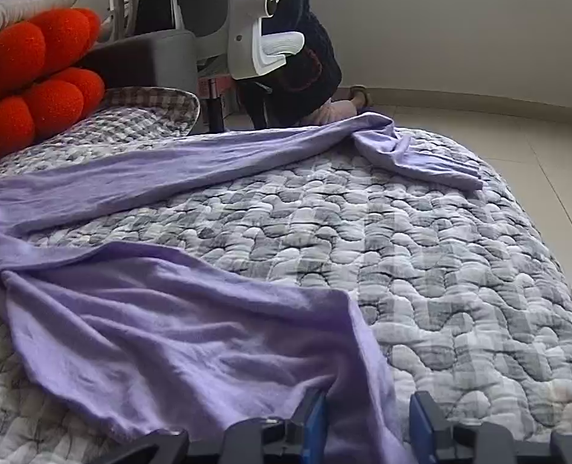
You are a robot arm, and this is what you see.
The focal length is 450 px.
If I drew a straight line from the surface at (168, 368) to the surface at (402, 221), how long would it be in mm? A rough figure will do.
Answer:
175 mm.
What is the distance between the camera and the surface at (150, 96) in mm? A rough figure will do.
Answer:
866 mm.
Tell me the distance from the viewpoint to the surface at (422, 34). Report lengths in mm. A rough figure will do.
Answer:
2007 mm.
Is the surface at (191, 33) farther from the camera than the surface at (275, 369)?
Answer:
Yep.
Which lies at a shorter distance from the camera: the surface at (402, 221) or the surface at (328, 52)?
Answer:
The surface at (402, 221).
